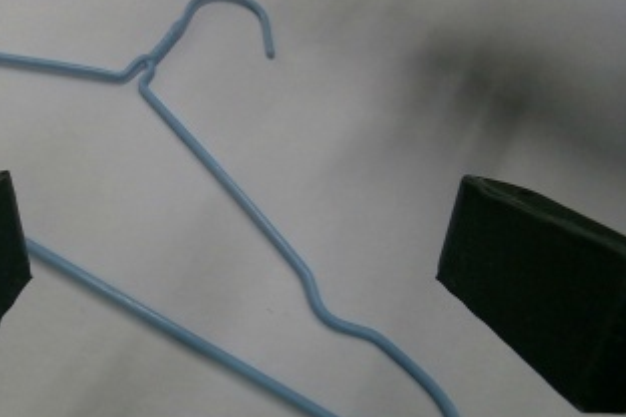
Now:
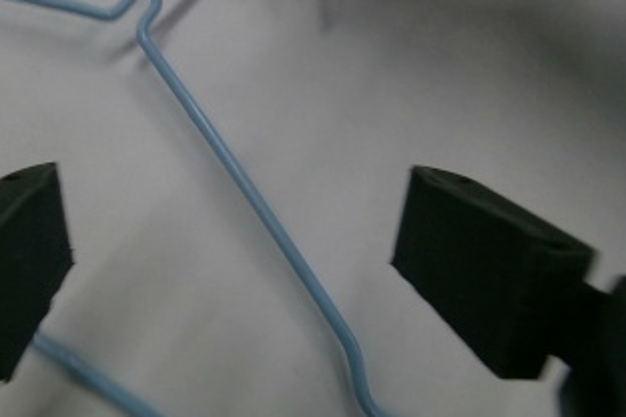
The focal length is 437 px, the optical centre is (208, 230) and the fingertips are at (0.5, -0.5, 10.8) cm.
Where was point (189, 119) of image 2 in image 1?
[184, 146]
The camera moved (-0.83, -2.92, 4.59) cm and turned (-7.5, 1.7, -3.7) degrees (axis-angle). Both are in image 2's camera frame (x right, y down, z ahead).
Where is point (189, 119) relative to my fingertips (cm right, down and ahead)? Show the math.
Same point in image 1: (184, 146)
Lens distortion: small
With the camera's turn undone = (184, 146) rotated by (7.5, -1.7, 3.7) degrees = (177, 83)
Disparity in y = 83 - 119 = -36 px
Pixels from centre = 83 - 230 = -147 px
Depth = (focal length * move down - pixels from centre * move ahead) / disparity = (437 * (-2.92) - (-147) * 4.59) / (-36) = (-1276.04 - (-674.73)) / (-36) = -601.31 / (-36) = 16.7 cm
Right of the camera = (x - centre x) * depth / focal length = (189 - 208) * 16.7 / 437 = -0.7 cm
Down from the camera = (y - centre y) * depth / focal length = (119 - 230) * 16.7 / 437 = -4.2 cm
From the fingertips = (right, down, depth) - fingertips = (-0.7, -4.2, 16.7) - (0.5, -0.5, 10.8) = (-1.2, -3.7, 5.9) cm
Is that point where the fingertips would close? no
